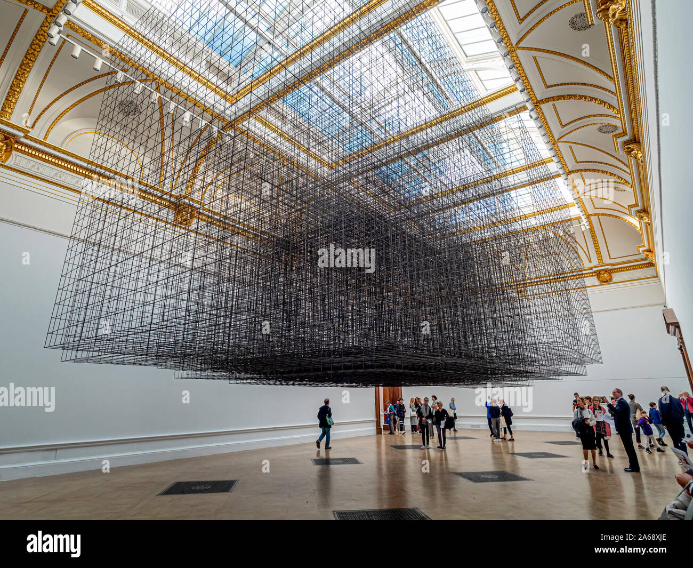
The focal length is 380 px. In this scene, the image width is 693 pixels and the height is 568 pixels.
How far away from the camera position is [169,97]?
27.0 feet

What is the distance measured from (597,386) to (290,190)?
14.0 m

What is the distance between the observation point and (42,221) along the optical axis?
7852mm

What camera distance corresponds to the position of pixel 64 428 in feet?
24.1

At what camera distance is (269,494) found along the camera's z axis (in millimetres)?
5215

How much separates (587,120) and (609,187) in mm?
3401

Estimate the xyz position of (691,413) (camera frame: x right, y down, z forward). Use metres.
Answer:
(7.45, 2.79, 8.29)

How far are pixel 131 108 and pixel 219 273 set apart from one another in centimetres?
508

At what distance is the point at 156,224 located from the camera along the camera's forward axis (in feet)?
21.6

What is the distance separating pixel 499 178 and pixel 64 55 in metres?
8.86

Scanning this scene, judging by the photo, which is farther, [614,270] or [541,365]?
[614,270]

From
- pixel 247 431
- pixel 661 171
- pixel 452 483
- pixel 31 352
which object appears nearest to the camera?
pixel 661 171

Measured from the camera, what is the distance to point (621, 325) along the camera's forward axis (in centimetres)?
1445

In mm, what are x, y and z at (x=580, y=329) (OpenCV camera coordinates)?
(7903, 1528, 12961)

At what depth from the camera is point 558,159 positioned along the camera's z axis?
33.9ft

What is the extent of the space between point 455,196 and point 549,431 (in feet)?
40.4

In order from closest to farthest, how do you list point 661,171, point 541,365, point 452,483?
1. point 661,171
2. point 452,483
3. point 541,365

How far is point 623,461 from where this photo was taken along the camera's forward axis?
745cm

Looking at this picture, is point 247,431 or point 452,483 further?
point 247,431

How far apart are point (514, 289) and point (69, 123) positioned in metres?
11.4

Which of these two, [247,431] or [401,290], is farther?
[247,431]

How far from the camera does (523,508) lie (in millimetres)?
4242
